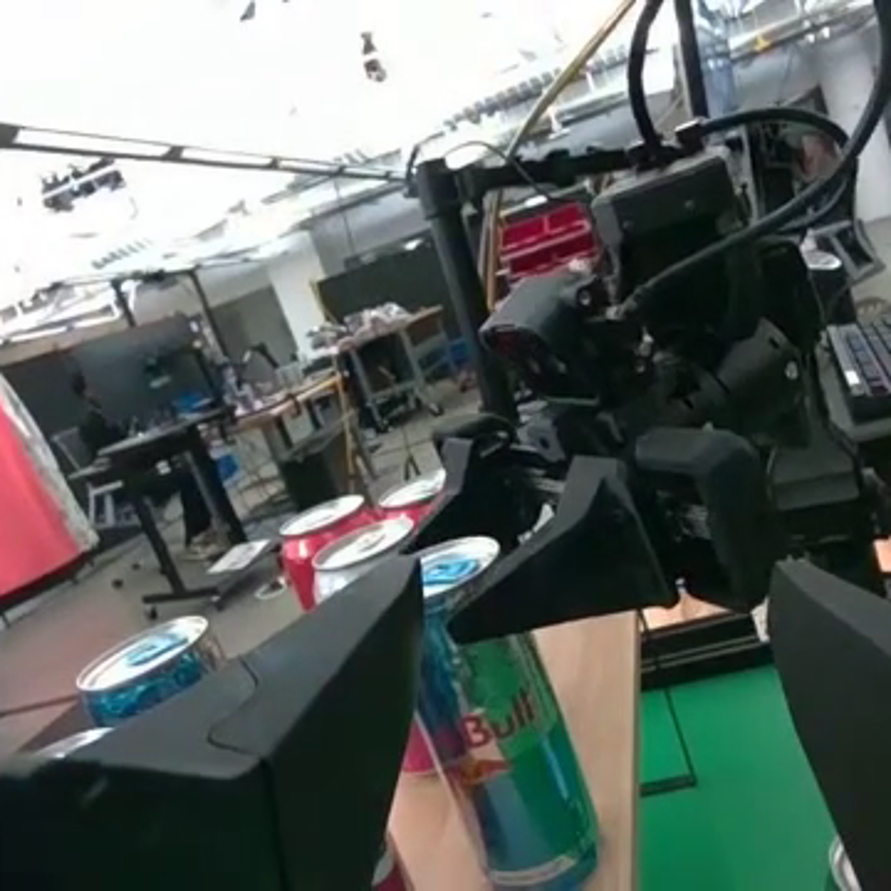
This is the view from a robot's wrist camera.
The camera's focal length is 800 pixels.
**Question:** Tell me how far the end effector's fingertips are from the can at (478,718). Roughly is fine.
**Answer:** 8 inches.

